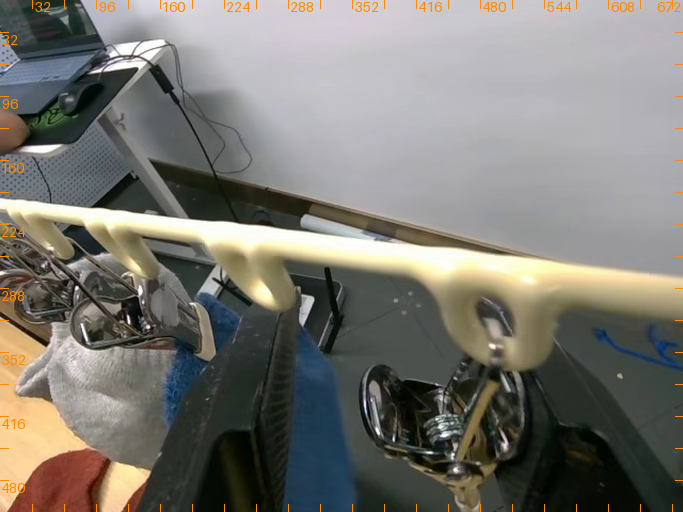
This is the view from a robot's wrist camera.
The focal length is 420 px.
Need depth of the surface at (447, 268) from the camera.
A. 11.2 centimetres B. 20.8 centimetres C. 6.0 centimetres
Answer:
C
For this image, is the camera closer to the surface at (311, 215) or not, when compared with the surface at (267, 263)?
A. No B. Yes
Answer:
A
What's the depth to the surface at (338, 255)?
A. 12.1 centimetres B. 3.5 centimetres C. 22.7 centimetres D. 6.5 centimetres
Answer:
D
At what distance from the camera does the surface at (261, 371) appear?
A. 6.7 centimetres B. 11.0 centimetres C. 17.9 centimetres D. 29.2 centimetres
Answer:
A
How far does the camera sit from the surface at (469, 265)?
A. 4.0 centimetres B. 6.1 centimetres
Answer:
B
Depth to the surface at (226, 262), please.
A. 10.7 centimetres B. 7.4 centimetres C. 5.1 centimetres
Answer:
B
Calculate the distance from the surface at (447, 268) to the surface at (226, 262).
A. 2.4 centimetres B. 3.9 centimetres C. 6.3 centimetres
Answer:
B
